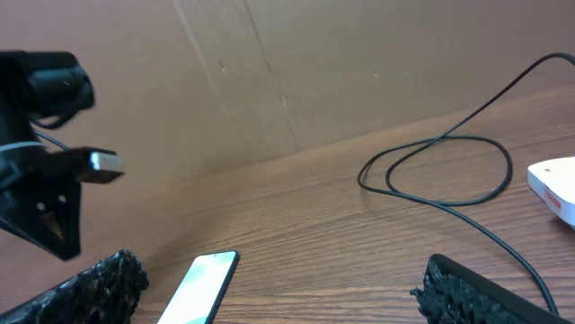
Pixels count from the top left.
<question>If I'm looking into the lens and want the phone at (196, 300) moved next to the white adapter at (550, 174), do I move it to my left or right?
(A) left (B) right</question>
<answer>A</answer>
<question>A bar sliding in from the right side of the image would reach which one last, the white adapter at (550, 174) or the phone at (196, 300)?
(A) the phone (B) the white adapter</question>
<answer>A</answer>
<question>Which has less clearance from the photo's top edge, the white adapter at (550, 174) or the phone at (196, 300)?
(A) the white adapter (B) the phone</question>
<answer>A</answer>
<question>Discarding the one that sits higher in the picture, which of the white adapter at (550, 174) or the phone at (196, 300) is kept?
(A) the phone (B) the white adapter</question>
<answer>A</answer>
